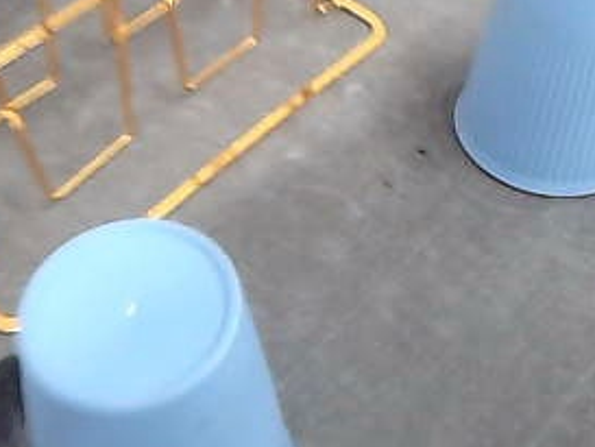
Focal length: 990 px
Can you tell me which is farther away, point (482,365) or point (441,79)?
Answer: point (441,79)
Estimate how far from the lens point (308,238) is. Measure in cm. Number only.
Answer: 40.0
Give me the range from the camera to point (487,29). Measure in cm. Number only.
Answer: 39.4
Need depth of point (441,153) from the camera. Measure in cm. Number only.
Answer: 42.7
Point (454,223) is how far from point (482,365)? Measure in cm. Number only.
Answer: 6.5
distance camera point (513,77)
Measure in cm. Number only.
Answer: 38.2
